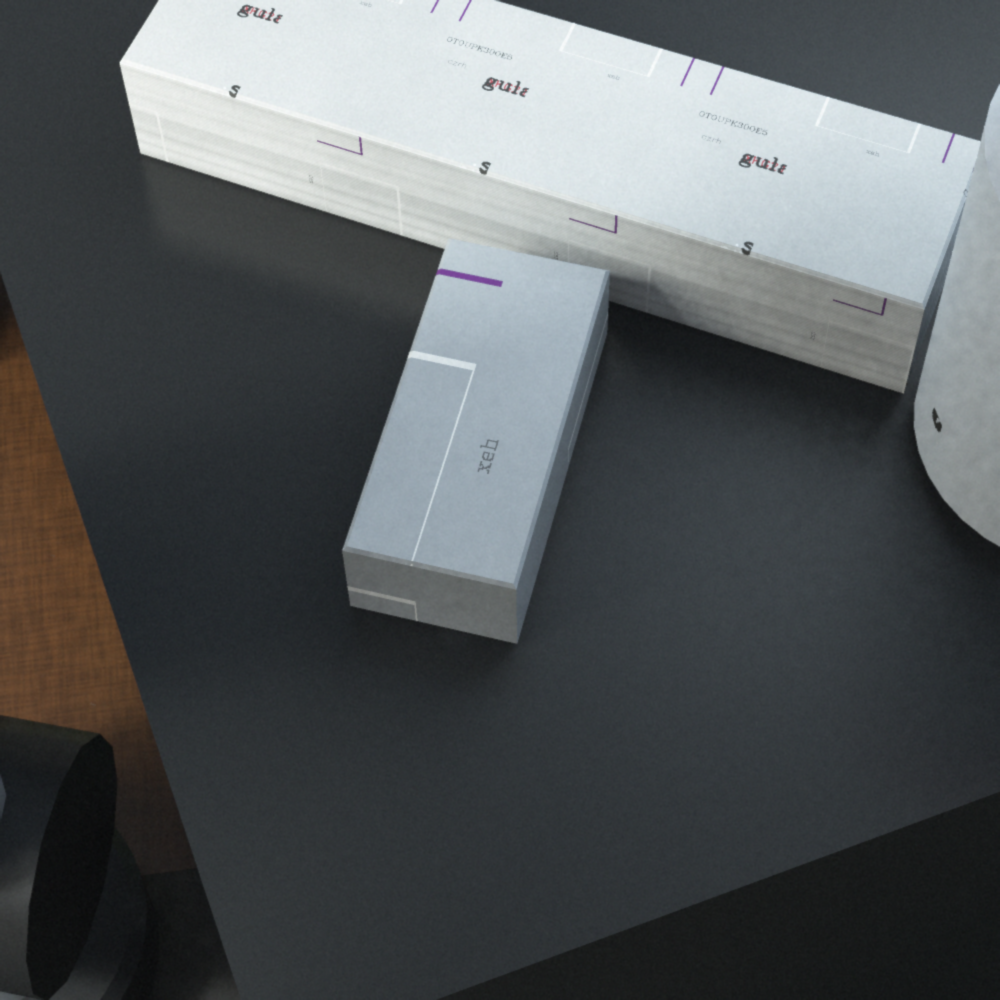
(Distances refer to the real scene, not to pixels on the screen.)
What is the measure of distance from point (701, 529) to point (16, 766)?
0.213 metres

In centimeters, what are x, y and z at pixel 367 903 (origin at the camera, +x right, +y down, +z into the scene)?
(-2.7, 8.1, 46.7)

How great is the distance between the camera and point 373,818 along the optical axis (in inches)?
18.74

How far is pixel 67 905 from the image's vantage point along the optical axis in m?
0.639

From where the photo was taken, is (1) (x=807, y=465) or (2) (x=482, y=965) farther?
(1) (x=807, y=465)

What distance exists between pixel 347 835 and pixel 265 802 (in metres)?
0.019

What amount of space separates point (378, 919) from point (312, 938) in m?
0.014

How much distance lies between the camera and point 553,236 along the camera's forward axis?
0.528m

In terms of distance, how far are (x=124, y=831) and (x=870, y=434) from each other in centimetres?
33.0

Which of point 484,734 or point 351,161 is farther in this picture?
point 351,161

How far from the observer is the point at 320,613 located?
50.0cm

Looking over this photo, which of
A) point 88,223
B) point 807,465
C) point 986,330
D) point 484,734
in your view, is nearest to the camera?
point 986,330

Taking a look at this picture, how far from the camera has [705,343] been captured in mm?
535

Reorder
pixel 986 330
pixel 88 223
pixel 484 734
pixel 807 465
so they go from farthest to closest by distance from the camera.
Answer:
1. pixel 88 223
2. pixel 807 465
3. pixel 484 734
4. pixel 986 330

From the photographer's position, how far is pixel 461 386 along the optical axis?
499 millimetres

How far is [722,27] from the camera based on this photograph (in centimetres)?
58.4

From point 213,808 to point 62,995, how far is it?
0.773 feet

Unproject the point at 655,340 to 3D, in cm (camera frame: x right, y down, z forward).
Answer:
(3.6, -3.7, 53.5)

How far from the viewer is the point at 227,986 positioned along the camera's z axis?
72.4 cm

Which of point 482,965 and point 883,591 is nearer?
point 482,965

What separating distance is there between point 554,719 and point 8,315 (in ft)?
1.414

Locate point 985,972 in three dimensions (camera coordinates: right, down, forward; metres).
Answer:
(0.124, 0.121, 0.594)

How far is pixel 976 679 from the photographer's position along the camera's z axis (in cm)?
49.0
